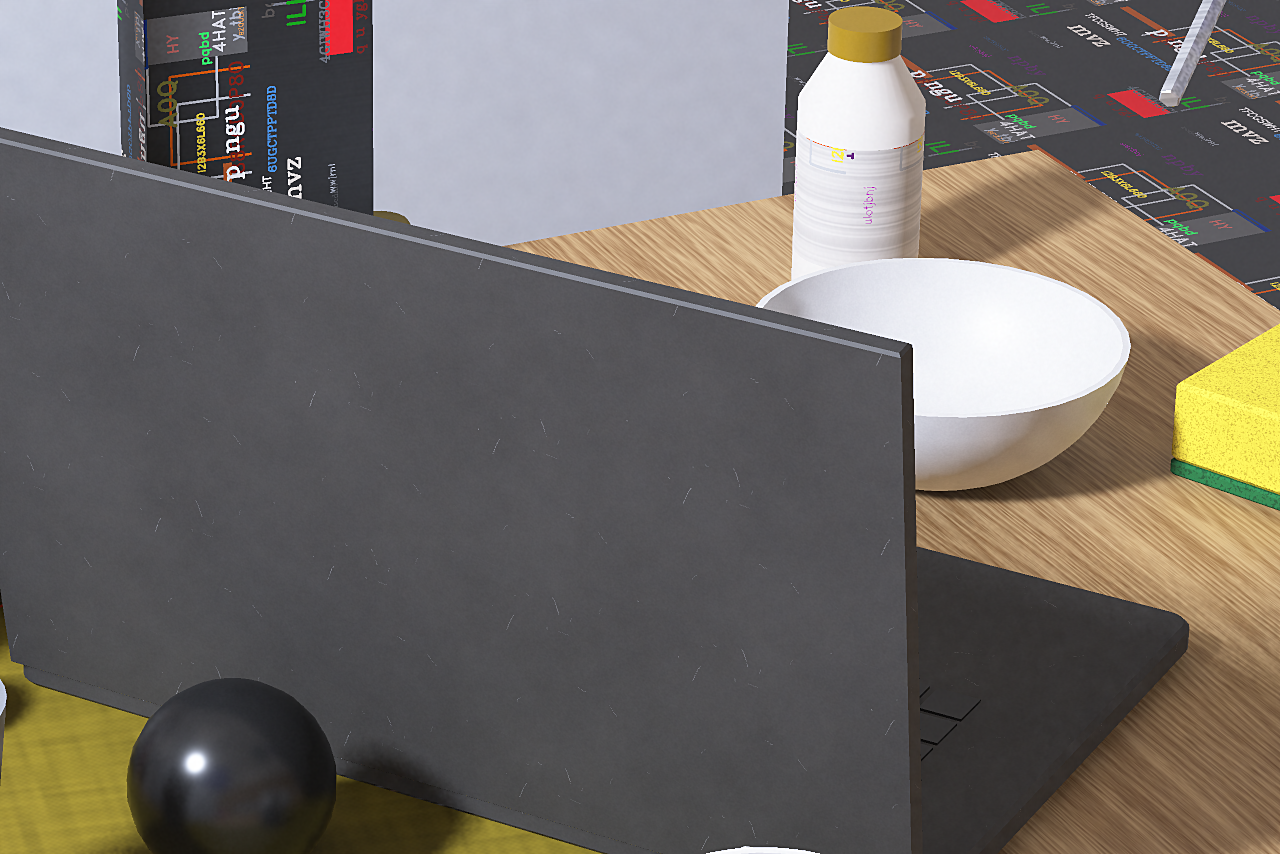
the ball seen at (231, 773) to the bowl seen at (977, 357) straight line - 48 centimetres
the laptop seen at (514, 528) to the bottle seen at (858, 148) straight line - 47 centimetres
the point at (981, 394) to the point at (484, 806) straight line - 37 centimetres
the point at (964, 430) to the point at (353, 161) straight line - 30 centimetres
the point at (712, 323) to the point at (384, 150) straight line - 86 centimetres
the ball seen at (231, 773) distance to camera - 145 centimetres
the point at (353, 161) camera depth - 187 centimetres
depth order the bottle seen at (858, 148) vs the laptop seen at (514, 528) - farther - the bottle
